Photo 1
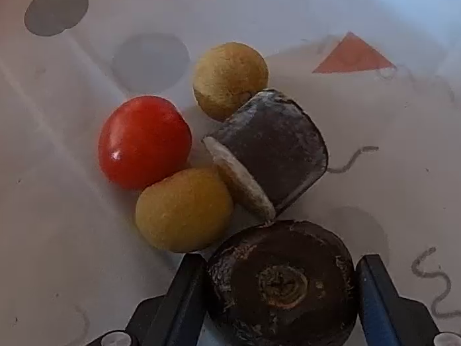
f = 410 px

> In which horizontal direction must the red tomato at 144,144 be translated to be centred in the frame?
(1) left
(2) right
(2)
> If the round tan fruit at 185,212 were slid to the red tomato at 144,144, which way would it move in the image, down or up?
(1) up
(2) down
(1)
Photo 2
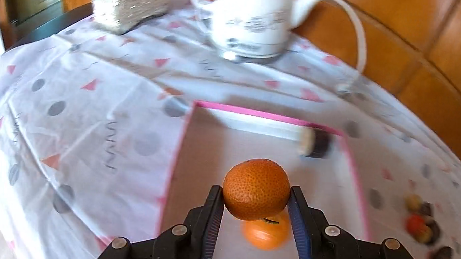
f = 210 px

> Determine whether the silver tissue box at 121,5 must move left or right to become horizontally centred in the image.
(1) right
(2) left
(1)
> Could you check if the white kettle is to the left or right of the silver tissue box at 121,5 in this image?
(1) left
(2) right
(2)
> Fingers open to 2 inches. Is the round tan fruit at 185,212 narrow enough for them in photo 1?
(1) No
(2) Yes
(2)
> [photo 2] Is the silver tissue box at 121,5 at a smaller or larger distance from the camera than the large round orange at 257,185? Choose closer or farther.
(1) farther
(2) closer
(1)
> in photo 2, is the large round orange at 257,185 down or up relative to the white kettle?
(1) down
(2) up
(1)
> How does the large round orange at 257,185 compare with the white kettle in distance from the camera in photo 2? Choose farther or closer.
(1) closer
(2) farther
(1)
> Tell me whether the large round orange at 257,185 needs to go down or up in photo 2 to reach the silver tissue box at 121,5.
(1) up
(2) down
(1)
